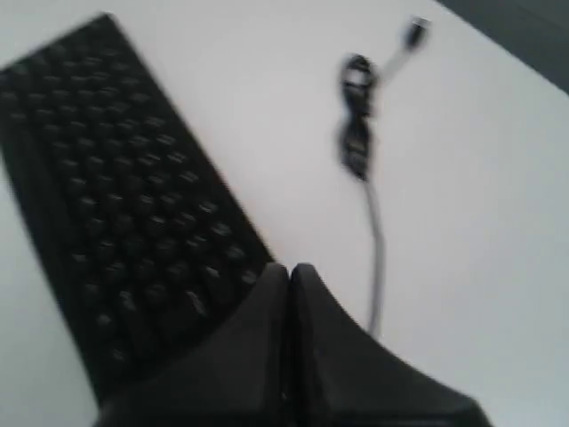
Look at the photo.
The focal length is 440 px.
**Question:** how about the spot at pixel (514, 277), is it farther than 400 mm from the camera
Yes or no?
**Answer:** No

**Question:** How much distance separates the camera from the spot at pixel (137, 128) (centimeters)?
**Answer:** Approx. 34.1 cm

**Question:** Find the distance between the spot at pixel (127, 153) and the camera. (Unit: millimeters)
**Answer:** Approx. 332 mm

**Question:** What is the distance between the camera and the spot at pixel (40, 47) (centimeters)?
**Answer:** Approx. 39.1 cm

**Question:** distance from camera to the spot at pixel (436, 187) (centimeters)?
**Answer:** Approx. 31.1 cm

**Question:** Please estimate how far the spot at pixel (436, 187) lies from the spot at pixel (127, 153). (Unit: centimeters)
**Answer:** Approx. 22.8 cm

